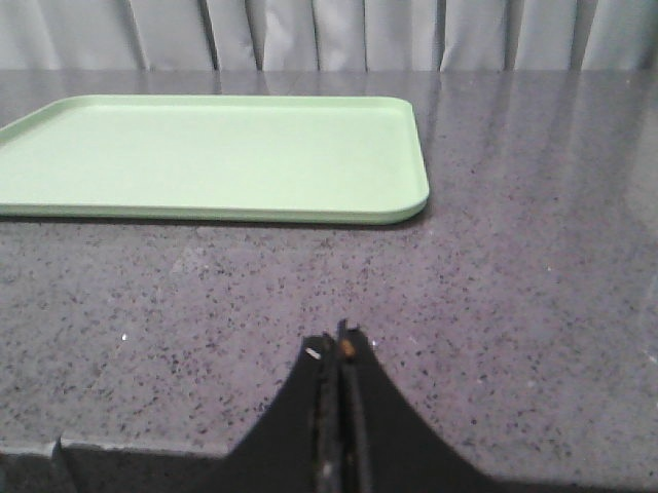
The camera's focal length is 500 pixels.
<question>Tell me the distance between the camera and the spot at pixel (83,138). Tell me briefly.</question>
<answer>47.2 cm, roughly.</answer>
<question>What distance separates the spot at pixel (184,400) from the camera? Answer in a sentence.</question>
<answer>I'd say 20.1 cm.</answer>
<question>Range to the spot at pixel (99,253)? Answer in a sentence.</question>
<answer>I'd say 30.0 cm.</answer>
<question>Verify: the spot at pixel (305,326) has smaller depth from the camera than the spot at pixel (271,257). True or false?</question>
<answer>true</answer>
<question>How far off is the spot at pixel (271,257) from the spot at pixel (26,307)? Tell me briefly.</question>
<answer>12.6 cm or so.</answer>
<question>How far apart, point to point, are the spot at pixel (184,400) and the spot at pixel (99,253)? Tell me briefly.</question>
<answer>approx 13.7 cm</answer>
